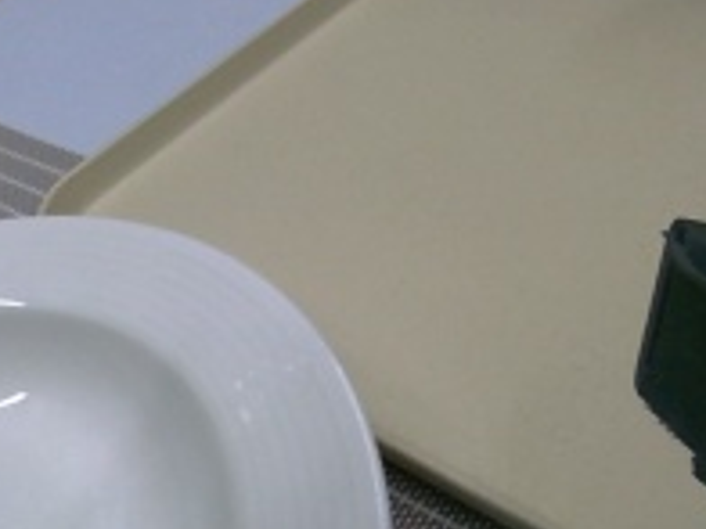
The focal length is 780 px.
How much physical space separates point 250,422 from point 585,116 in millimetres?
173

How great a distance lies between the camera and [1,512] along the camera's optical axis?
0.591ft

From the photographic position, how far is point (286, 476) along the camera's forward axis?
0.505 ft

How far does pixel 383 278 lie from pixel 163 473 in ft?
0.289

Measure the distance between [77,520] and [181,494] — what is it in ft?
0.094

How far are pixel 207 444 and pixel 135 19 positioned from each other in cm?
28.8

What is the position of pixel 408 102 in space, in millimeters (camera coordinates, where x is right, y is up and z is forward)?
(19, 60, 298)

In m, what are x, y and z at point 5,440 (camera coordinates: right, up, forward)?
(-0.090, -0.046, 0.192)

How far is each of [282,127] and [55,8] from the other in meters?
0.202

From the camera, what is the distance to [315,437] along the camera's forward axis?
158mm

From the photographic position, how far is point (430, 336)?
213 mm

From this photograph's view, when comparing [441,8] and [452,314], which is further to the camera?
[441,8]

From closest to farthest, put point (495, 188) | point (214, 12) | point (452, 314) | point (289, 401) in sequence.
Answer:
point (289, 401) < point (452, 314) < point (495, 188) < point (214, 12)

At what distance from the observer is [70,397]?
0.194 metres

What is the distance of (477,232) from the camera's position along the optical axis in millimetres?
242

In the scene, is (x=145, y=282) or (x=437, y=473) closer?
(x=437, y=473)

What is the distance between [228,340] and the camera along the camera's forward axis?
18.0 centimetres

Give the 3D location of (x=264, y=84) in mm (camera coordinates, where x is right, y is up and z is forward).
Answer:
(-37, 73, 318)

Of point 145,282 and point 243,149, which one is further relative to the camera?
point 243,149

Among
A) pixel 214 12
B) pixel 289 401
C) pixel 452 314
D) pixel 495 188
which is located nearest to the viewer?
pixel 289 401

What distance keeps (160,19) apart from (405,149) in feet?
0.589

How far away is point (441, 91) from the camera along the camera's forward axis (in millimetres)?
301

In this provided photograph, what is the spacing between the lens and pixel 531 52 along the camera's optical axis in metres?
0.315
